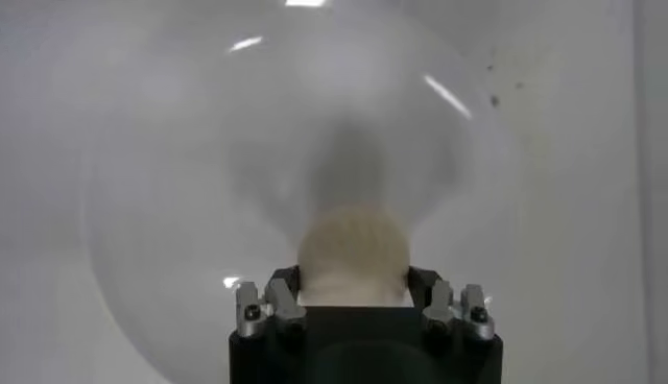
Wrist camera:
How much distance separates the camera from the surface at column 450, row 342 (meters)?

0.144

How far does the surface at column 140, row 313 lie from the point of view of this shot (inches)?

9.3

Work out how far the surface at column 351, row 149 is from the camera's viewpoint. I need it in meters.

0.277

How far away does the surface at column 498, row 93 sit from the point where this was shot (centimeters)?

30.2

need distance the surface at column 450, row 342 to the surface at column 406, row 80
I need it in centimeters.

20.9

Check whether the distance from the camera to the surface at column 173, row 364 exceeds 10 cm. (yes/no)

Yes

